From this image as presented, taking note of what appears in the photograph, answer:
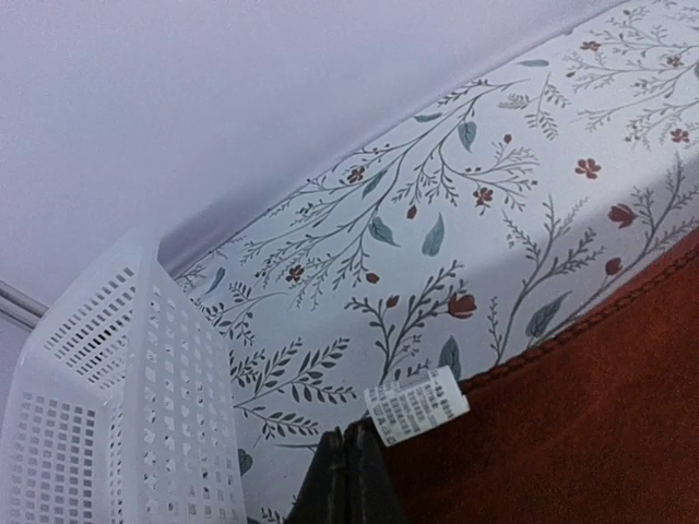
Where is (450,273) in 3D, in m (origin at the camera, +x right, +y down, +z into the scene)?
(0.059, 0.009, 0.207)

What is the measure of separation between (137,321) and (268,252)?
0.487 feet

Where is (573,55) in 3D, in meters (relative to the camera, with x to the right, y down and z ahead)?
(0.189, -0.168, 0.238)

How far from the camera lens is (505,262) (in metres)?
0.192

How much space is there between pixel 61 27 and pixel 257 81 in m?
0.167

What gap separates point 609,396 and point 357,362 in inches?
5.32

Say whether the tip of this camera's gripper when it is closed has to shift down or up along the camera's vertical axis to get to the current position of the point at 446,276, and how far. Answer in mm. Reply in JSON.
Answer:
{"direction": "up", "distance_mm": 41}

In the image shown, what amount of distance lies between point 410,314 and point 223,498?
149mm

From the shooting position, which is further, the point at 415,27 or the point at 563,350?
the point at 415,27

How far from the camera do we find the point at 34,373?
0.263 metres

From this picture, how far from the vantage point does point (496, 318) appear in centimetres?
17.9

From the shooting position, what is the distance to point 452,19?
0.864ft

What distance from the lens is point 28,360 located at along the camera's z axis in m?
0.262

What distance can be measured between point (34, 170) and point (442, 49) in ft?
1.262

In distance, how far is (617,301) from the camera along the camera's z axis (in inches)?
5.31

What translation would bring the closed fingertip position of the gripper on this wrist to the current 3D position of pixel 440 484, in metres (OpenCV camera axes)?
(0.039, 0.043, 0.039)

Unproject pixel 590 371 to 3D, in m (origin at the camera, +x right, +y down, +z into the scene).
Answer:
(0.100, 0.047, 0.125)

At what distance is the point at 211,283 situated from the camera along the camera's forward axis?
322 mm

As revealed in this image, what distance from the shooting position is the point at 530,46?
270 millimetres

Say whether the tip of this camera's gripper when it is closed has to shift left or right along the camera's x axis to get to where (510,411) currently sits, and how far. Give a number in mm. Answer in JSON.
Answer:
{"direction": "right", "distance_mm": 67}

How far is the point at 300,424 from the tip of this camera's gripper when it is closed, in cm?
12.4

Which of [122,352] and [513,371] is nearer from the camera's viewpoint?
[513,371]

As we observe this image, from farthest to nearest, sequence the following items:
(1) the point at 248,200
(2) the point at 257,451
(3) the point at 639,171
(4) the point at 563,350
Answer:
(1) the point at 248,200
(2) the point at 257,451
(3) the point at 639,171
(4) the point at 563,350

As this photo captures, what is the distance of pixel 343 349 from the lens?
8.56 inches

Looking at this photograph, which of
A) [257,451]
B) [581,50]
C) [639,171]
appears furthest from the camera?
[581,50]

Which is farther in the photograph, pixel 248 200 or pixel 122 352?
pixel 248 200

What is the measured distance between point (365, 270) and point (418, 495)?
0.466 ft
